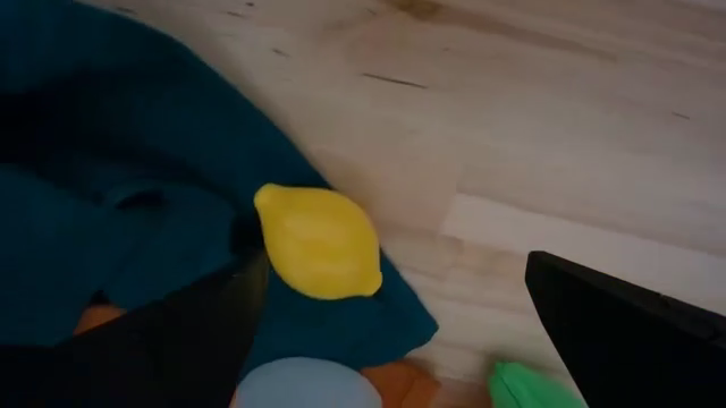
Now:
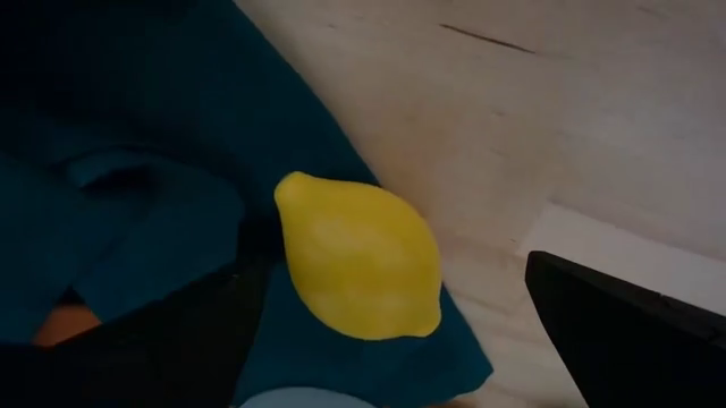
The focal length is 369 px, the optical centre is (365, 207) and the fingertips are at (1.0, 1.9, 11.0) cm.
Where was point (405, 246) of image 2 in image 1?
[346, 228]
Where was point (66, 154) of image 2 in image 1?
[100, 184]
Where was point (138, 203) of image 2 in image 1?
[153, 218]
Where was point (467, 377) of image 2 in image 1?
[417, 334]
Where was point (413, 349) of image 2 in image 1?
[372, 312]
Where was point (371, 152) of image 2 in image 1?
[321, 164]
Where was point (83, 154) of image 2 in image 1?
[112, 185]
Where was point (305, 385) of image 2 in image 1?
[293, 356]
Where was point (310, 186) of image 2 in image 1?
[279, 192]
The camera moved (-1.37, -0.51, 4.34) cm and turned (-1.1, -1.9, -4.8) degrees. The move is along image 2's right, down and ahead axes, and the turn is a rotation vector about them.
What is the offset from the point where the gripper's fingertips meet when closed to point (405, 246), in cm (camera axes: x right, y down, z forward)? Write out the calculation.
Same point in image 1: (346, 228)
Lens distortion: small
With the camera's turn undone = (346, 228) rotated by (1.1, 1.9, 4.8) degrees = (357, 220)
Parallax in x = 357 − 405 = -48 px
Pixels from centre = 357 − 365 = -8 px
Depth = (focal length × move right − pixels from centre × move ahead) ÷ parallax = (369 × (-1.37) − (-8) × 4.34) ÷ (-48) = (-505.53 − (-34.72)) ÷ (-48) = -470.81 ÷ (-48) = 9.8 cm
Right of the camera = (x − centre x) × depth ÷ focal length = (405 − 365) × 9.8 ÷ 369 = 1.1 cm
Down from the camera = (y − centre y) × depth ÷ focal length = (246 − 207) × 9.8 ÷ 369 = 1.0 cm
From the fingertips = (right, down, depth) − fingertips = (1.1, 1.0, 9.8) − (1.0, 1.9, 11.0) = (0.1, -0.9, -1.2) cm
Is that point where the fingertips would close? maybe
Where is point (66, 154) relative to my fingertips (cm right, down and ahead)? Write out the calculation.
Same point in image 1: (100, 184)
Lens distortion: small
With the camera's turn undone = (100, 184) rotated by (1.1, 1.9, 4.8) degrees = (121, 156)
Parallax in x = 121 − 66 = 55 px
Pixels from centre = 121 − 365 = -244 px
Depth = (focal length × move right − pixels from centre × move ahead) ÷ parallax = (369 × (-1.37) − (-244) × 4.34) ÷ 55 = (-505.53 − (-1058.96)) ÷ 55 = 553.43 ÷ 55 = 10.1 cm
Right of the camera = (x − centre x) × depth ÷ focal length = (66 − 365) × 10.1 ÷ 369 = -8.2 cm
Down from the camera = (y − centre y) × depth ÷ focal length = (154 − 207) × 10.1 ÷ 369 = -1.5 cm
From the fingertips = (right, down, depth) − fingertips = (-8.2, -1.5, 10.1) − (1.0, 1.9, 11.0) = (-9.2, -3.4, -0.9) cm
Is that point where the fingertips would close? no
